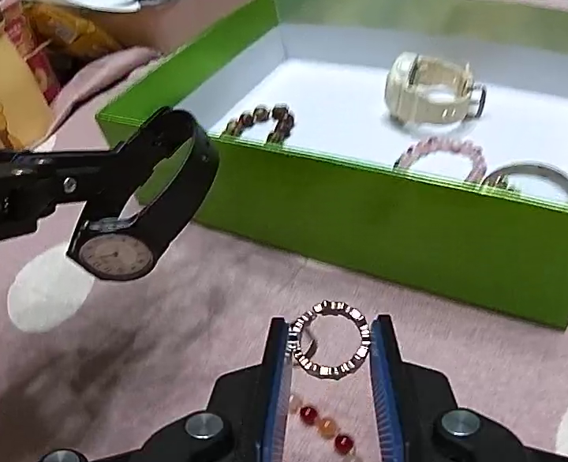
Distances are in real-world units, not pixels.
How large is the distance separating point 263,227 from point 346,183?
7.3cm

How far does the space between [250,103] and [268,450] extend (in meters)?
0.342

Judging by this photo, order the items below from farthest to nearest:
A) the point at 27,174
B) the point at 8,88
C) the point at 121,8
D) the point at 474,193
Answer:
the point at 121,8 > the point at 8,88 > the point at 474,193 > the point at 27,174

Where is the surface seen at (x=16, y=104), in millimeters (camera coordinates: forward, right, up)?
(404, -260, 116)

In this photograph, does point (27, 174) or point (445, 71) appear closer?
point (27, 174)

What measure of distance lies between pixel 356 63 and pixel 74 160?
0.924 ft

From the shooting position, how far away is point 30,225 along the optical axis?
0.448ft

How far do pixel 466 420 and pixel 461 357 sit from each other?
13.9cm

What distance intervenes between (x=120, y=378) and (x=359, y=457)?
0.126 metres

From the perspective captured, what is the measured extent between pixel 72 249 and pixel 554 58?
1.061 feet

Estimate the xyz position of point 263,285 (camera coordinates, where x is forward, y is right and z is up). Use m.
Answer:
(0.255, -0.011, -0.029)

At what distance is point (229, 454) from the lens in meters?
0.073

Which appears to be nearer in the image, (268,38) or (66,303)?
(66,303)

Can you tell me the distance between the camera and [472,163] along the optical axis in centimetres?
28.1

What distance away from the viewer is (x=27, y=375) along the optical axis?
0.242 metres

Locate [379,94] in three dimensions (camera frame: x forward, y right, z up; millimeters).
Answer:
(356, 72, 104)

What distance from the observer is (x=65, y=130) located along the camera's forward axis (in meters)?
0.435

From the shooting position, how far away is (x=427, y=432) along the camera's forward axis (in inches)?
2.94

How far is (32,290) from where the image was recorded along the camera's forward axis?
29.0cm

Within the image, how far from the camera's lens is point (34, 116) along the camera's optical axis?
1.393 ft

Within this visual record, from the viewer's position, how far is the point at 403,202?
190mm

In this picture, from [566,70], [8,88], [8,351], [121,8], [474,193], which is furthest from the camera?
[121,8]

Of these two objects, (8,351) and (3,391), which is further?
(8,351)
